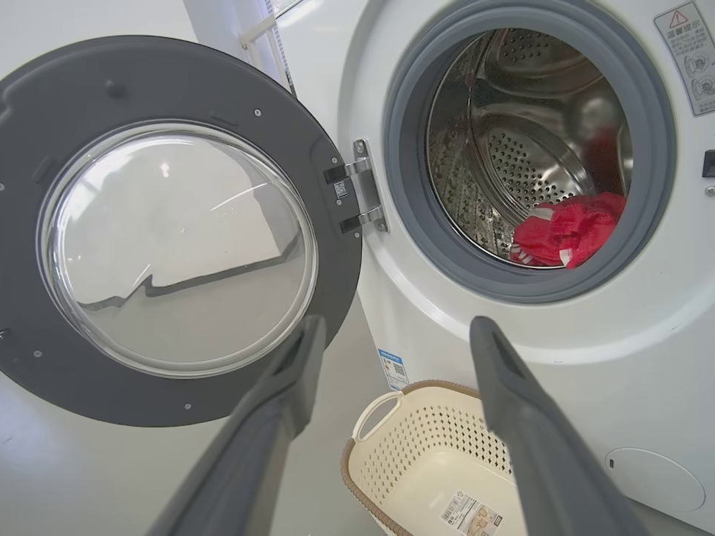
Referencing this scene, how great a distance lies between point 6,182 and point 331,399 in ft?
2.092

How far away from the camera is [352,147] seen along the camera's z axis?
0.511 m

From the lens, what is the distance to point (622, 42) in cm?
25.4

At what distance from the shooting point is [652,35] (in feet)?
0.795

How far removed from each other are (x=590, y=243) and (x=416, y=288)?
24.5cm

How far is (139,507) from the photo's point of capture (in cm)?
69.0

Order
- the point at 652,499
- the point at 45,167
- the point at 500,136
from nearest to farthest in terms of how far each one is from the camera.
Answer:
the point at 45,167 → the point at 652,499 → the point at 500,136

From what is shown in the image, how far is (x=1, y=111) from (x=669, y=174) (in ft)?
1.877

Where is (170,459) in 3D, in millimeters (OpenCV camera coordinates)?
(-386, 396, 778)

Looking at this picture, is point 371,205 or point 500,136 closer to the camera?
point 371,205

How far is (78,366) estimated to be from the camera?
396 millimetres

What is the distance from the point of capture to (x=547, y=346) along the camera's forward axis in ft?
1.432

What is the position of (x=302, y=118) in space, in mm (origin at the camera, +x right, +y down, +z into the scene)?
(-66, -182, 450)

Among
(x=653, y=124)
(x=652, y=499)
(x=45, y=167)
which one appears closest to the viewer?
(x=653, y=124)

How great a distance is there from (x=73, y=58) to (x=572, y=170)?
0.694 m

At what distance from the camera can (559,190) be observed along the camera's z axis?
0.637 meters

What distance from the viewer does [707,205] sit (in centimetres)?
26.3

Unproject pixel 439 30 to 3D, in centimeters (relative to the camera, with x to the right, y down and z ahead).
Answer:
(8.2, -23.7, 35.6)

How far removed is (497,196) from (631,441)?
0.472m

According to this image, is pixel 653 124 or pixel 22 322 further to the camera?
pixel 22 322

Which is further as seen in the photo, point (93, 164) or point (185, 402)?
point (185, 402)

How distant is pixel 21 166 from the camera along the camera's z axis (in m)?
0.340

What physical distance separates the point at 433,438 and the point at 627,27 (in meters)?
0.575
